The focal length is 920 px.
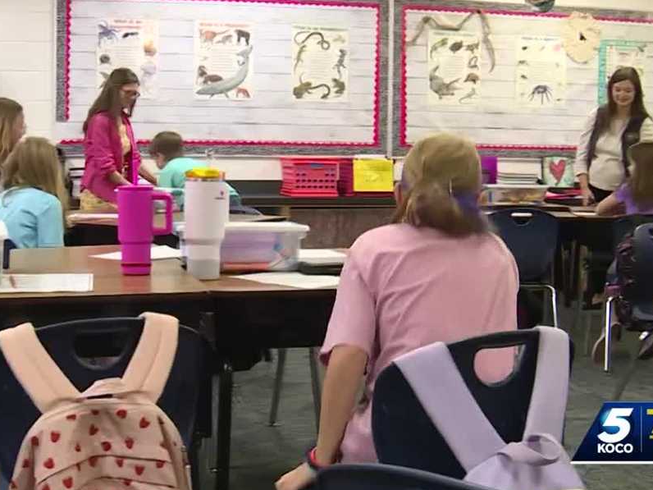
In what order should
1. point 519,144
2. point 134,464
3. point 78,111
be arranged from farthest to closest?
1. point 78,111
2. point 519,144
3. point 134,464

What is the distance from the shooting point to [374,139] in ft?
17.6

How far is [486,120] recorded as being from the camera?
299cm

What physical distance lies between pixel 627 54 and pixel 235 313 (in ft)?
4.07

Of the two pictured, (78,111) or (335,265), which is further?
(78,111)

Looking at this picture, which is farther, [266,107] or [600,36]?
[266,107]

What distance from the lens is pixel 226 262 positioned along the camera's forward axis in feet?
7.48

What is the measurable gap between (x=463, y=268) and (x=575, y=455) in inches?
24.8

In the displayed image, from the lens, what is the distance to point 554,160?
305 cm

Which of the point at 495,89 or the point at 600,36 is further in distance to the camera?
the point at 495,89

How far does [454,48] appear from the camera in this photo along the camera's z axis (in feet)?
12.0

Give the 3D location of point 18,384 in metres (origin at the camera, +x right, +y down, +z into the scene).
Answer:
(-0.50, 0.23, 1.49)

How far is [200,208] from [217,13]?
349 centimetres

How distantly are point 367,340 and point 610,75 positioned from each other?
1.33 m

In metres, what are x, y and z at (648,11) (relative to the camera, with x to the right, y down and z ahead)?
(0.87, -0.63, 2.54)

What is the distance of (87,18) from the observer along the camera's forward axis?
5032 mm

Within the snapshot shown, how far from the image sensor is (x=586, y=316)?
2.47 meters

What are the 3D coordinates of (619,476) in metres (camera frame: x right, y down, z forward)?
(0.70, 0.55, 2.24)

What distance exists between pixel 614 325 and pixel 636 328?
87mm

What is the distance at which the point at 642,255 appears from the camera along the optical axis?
2537 millimetres

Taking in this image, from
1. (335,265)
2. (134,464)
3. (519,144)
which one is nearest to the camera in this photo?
(134,464)

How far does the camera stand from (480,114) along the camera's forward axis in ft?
10.8

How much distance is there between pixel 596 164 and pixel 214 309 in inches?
46.0
